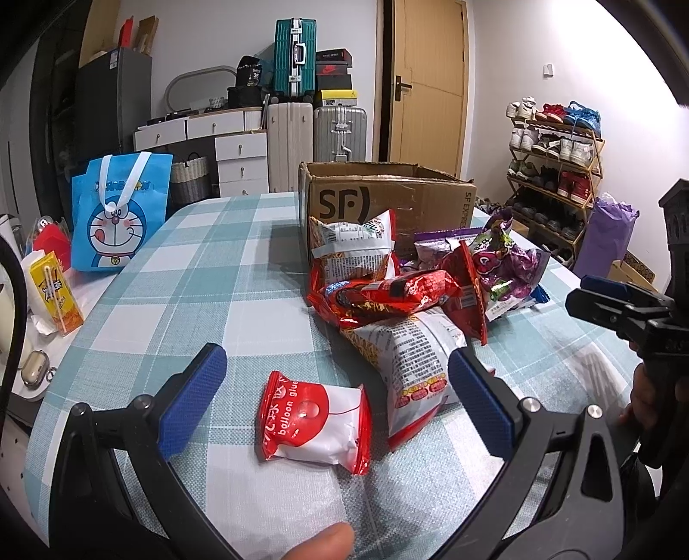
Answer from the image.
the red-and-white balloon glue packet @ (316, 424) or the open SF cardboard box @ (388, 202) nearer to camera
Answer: The red-and-white balloon glue packet.
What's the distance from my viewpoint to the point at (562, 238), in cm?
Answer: 120 cm.
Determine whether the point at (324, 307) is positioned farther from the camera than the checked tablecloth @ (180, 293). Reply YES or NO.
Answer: NO.
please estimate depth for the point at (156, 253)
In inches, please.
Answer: 13 in.
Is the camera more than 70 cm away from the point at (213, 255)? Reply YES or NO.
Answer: NO.
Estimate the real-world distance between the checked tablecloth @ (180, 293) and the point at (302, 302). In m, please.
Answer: 0.14 m.
